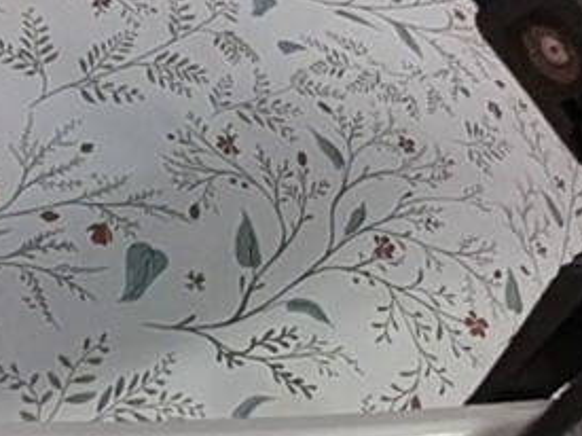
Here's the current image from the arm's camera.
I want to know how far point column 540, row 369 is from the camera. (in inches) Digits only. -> 6.1
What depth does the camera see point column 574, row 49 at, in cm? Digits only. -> 14.1
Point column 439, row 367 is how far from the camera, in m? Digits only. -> 0.389
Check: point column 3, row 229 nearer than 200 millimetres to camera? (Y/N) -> N
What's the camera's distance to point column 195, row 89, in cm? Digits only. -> 39.4
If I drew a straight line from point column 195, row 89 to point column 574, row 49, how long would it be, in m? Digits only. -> 0.279
